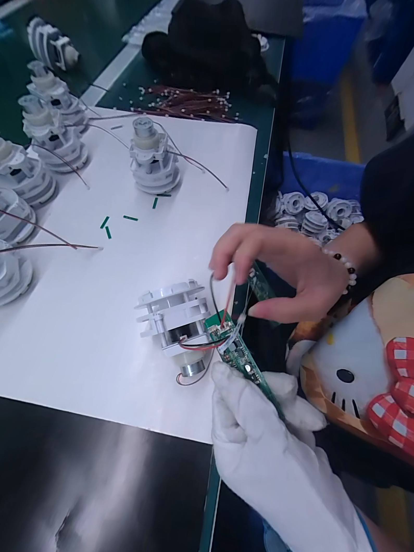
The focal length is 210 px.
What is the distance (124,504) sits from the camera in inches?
6.67

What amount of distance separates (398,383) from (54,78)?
0.579 meters

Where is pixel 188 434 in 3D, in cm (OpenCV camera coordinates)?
(-1.7, 14.2, 18.7)

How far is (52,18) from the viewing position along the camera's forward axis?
0.787 m

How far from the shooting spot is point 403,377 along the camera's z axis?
18.3cm

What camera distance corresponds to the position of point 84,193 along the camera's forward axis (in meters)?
0.311

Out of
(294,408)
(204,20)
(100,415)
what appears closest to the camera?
(294,408)

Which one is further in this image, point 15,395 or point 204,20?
point 204,20

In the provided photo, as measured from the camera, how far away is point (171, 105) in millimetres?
402

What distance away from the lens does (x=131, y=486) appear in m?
0.174

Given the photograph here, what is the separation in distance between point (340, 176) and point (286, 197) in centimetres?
17.0

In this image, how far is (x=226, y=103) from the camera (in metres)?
0.415

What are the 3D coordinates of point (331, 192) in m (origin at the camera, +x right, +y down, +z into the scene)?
(0.423, -0.283, 0.707)

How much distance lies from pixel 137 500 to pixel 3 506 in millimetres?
109

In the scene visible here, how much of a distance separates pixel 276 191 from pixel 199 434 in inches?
28.89

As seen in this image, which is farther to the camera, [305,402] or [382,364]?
[382,364]

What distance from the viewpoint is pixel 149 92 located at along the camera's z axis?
42.1 cm

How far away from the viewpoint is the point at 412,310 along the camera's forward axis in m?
0.190

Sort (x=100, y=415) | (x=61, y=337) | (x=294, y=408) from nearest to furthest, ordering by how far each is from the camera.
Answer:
(x=294, y=408), (x=100, y=415), (x=61, y=337)

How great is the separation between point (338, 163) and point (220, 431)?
0.784 metres

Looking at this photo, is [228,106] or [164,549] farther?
[228,106]

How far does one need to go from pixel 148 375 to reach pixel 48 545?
13.2 cm

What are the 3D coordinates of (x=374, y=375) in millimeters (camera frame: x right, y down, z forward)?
(164, 97, 203)
